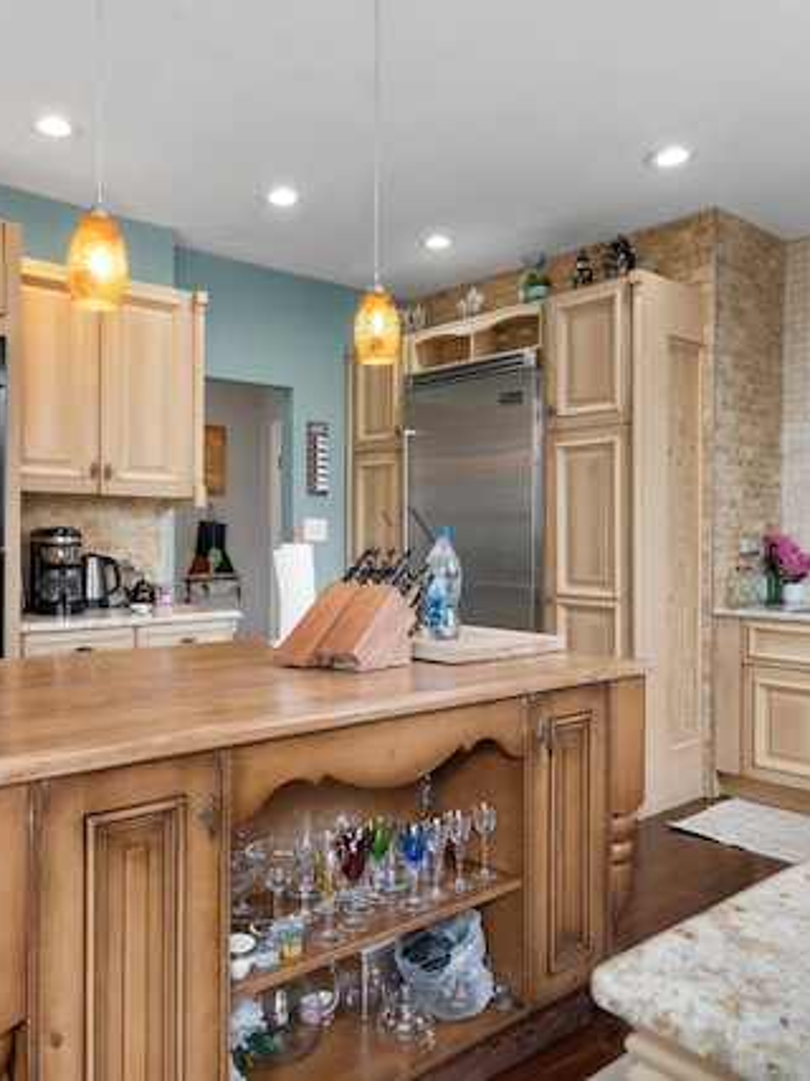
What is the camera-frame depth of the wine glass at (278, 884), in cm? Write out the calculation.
Edges: (279, 837), (279, 917)
Real span parallel to the image plane ≈ 17.1 cm
Apparent span = 917 - 837 = 80 px
Focal length ≈ 850 px
Depth = focal length * real span / apparent span = 850 * 17.1 / 80 = 181.7 cm
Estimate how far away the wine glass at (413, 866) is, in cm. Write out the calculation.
Edges: (412, 822), (412, 910)
Real span parallel to the image plane ≈ 19.5 cm
Apparent span = 910 - 822 = 88 px
Depth = focal length * real span / apparent span = 850 * 19.5 / 88 = 188.4 cm
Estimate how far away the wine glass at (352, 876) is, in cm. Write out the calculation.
Edges: (355, 821), (352, 930)
Real span parallel to the image plane ≈ 23.4 cm
Apparent span = sqrt((355 - 352)^2 + (930 - 821)^2) = 109 px
Depth = focal length * real span / apparent span = 850 * 23.4 / 109 = 182.5 cm
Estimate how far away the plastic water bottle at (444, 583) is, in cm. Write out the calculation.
Edges: (446, 525), (439, 640)
Real span parallel to the image plane ≈ 29.9 cm
Apparent span = sqrt((446 - 439)^2 + (640 - 525)^2) = 115 px
Depth = focal length * real span / apparent span = 850 * 29.9 / 115 = 221.0 cm
